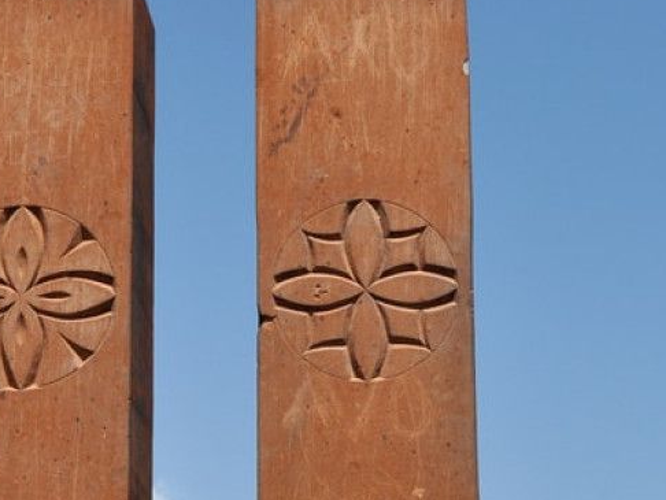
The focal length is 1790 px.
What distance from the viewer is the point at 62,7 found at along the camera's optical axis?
5.80 meters

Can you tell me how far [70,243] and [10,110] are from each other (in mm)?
473

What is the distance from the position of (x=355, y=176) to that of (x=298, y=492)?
3.24 ft

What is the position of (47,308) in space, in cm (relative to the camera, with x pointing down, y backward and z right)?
(18, -555, -86)

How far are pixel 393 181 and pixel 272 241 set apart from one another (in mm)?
415

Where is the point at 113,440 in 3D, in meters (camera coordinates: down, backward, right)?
(0.57, -5.39, -0.65)

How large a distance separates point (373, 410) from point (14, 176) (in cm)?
135

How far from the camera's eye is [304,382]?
5.36 metres

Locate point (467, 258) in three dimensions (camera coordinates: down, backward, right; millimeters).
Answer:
(24, -5441, 409)

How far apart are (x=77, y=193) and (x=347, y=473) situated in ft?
4.00

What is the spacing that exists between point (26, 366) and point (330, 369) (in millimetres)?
916

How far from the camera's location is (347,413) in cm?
531

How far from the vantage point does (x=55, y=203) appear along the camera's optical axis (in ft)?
18.5

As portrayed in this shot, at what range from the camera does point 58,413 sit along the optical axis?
5.43 metres

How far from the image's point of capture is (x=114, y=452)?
17.6 feet

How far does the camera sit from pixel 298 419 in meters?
5.33

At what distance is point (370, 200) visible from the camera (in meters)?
5.49

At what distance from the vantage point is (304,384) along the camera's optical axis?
5.36 metres
